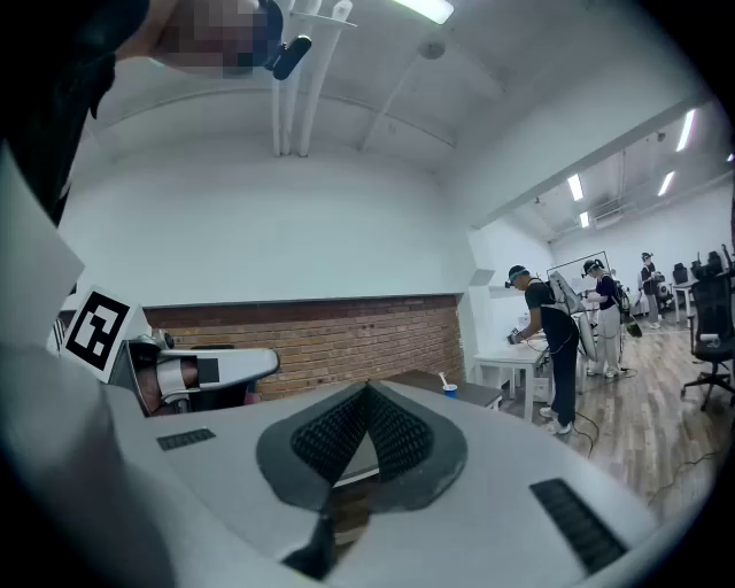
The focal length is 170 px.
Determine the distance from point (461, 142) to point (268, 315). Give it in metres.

2.655 m

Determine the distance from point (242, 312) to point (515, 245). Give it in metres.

4.110 m

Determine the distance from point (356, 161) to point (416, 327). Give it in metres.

1.728 m

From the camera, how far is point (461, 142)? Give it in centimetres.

152.1 cm

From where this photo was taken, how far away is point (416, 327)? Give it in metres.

1.502 m

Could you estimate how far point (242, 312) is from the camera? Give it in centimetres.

100.9 cm

